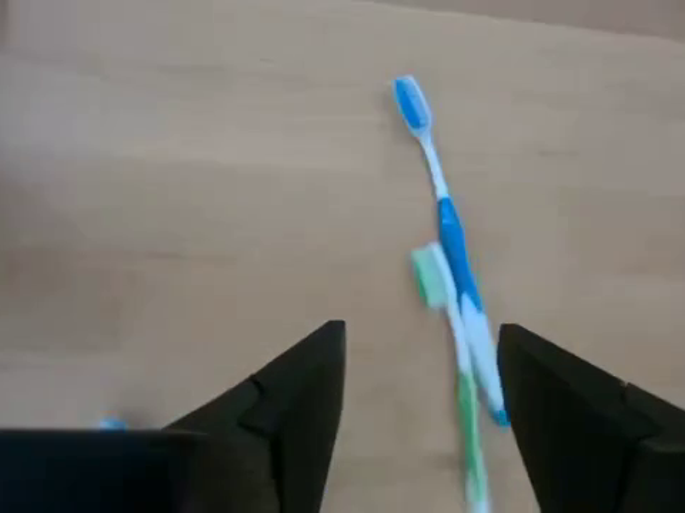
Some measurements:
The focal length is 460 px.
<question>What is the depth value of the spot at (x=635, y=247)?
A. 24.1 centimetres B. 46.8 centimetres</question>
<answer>A</answer>
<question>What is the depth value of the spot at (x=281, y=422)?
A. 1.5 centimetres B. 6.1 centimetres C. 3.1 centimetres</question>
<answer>B</answer>
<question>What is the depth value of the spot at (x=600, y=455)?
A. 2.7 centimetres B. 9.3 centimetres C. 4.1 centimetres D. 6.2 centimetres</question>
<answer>D</answer>
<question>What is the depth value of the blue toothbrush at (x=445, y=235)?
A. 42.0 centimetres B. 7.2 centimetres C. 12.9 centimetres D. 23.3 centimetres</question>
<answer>D</answer>
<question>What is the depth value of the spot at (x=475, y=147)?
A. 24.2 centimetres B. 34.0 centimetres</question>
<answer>A</answer>
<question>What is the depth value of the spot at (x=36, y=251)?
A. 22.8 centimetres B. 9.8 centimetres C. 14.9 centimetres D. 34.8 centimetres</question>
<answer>A</answer>
